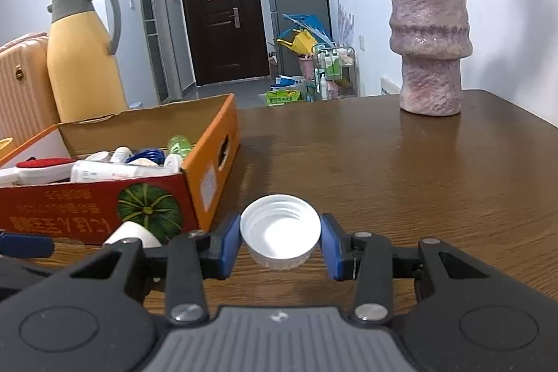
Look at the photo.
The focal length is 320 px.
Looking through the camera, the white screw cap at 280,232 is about 14.3 centimetres away.
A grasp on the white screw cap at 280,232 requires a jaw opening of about 3.7 centimetres.
